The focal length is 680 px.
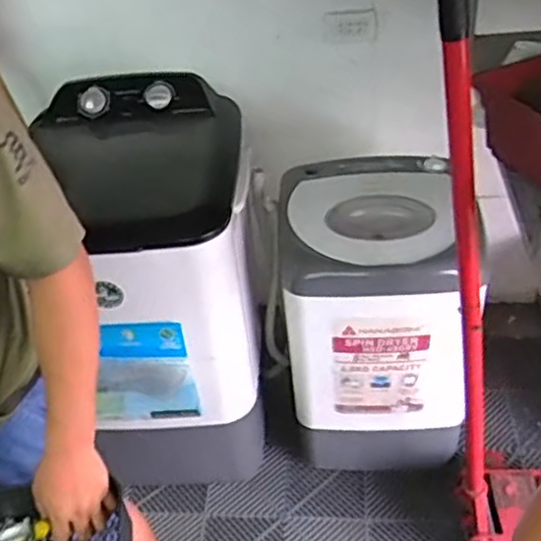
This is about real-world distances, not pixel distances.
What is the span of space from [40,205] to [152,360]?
67.0 cm

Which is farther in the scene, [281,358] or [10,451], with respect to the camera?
[281,358]

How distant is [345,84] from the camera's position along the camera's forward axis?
1790 mm

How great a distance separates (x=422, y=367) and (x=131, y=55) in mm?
1102

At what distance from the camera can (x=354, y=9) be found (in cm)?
154.7

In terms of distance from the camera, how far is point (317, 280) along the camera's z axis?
1.318 metres

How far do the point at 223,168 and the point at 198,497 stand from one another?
82.9cm

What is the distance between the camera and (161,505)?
1689mm

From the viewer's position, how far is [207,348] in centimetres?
137.1

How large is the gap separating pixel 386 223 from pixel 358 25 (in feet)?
1.705

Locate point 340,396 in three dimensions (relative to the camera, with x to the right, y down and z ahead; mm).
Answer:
(156, 281, 1517)

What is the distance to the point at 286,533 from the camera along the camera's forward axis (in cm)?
164.7

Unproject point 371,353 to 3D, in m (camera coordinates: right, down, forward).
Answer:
(0.209, 0.172, 1.415)

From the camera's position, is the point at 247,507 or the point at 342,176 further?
the point at 247,507

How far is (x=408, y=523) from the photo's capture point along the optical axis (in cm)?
160.8

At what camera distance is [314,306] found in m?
1.339

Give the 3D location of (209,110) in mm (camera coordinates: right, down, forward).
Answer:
(-135, -352, 1485)

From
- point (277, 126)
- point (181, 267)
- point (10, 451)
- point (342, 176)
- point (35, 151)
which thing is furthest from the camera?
point (277, 126)

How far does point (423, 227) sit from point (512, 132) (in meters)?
0.346

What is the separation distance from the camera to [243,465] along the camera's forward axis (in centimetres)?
173.2

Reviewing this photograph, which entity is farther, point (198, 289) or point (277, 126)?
point (277, 126)

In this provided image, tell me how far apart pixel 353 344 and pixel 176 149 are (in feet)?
1.876

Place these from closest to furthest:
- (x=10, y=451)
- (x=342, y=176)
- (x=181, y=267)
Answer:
(x=10, y=451) < (x=181, y=267) < (x=342, y=176)
